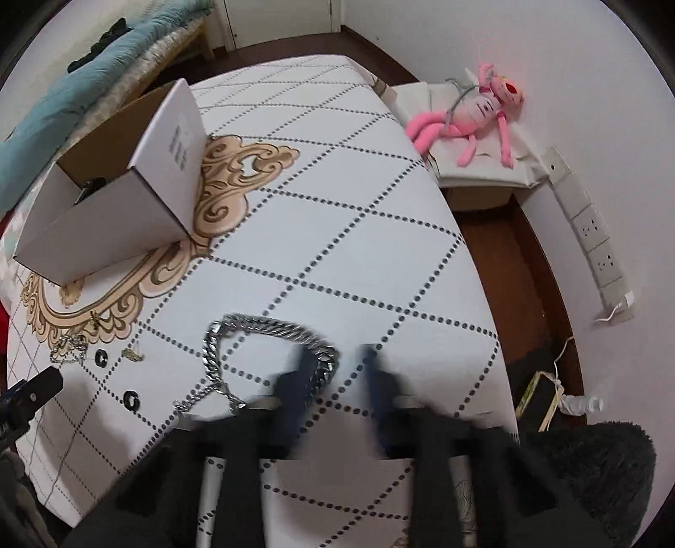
camera-to-point at (290,202) distance = 6.3 inches.
closer: the point at (548,230) or the point at (177,329) = The point at (177,329).
estimated depth of the point at (284,175) = 6.6 inches.
the point at (439,113) depth (from camera) = 20.8 inches.
the point at (342,346) observed depth = 5.1 inches.
spatial distance the point at (548,230) to the point at (290,202) = 26.8 inches.
depth reading for the point at (449,423) = 2.7 inches.
